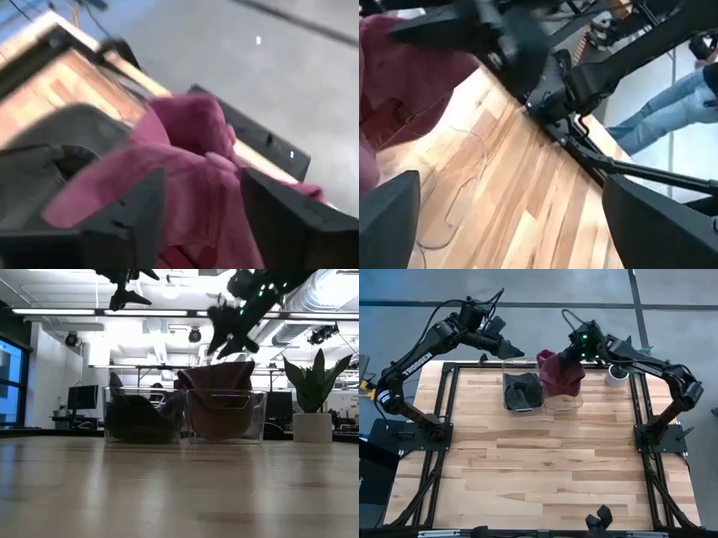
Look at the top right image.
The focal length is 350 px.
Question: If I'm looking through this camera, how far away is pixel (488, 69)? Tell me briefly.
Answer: Along the camera's viewing axis, pixel (488, 69) is 71.0 centimeters out.

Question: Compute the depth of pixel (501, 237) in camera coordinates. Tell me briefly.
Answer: The estimated depth of pixel (501, 237) from the camera is 55.9 centimeters.

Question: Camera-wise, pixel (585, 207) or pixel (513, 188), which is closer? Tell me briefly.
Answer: In the comparison between pixel (585, 207) and pixel (513, 188), the closer to the camera is pixel (513, 188).

